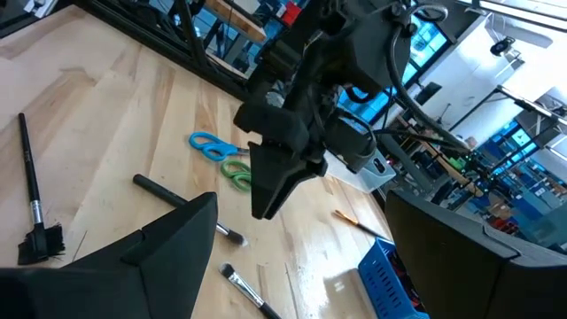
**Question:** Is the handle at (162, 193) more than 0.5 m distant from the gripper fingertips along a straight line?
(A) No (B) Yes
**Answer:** (A)

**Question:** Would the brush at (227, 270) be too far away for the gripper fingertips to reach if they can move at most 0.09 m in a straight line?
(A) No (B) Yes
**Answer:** (B)

